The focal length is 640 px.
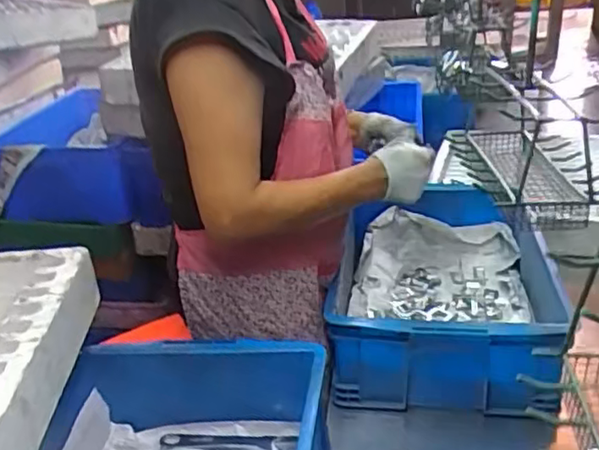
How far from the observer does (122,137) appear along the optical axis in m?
1.440

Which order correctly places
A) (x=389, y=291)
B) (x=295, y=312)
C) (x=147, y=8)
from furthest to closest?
(x=389, y=291), (x=295, y=312), (x=147, y=8)

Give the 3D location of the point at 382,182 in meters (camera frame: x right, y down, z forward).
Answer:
(0.117, -0.060, 0.898)

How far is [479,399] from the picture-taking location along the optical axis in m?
0.936

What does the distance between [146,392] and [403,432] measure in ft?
1.220

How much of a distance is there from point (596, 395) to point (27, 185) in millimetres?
1332

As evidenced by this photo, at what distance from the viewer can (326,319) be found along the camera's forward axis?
3.034ft

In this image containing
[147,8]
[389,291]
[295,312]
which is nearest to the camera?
[147,8]

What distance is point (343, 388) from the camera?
97.4 cm

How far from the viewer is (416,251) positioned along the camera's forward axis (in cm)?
127.9

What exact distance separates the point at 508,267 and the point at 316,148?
513 millimetres

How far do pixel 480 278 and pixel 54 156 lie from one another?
996mm

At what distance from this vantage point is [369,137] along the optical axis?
103.1 cm

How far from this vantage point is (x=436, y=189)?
4.156 feet

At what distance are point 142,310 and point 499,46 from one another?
1.316 m

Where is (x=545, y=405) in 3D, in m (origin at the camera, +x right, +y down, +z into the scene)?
(0.346, 0.254, 0.898)

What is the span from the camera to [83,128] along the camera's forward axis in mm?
1780

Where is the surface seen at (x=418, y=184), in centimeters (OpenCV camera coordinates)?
(17.0, -5.7, 91.1)

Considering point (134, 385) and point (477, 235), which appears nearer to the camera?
point (134, 385)

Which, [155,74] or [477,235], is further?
[477,235]

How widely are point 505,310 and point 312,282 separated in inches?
16.20

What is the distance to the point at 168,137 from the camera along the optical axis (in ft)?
2.681

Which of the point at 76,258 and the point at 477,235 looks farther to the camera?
the point at 477,235
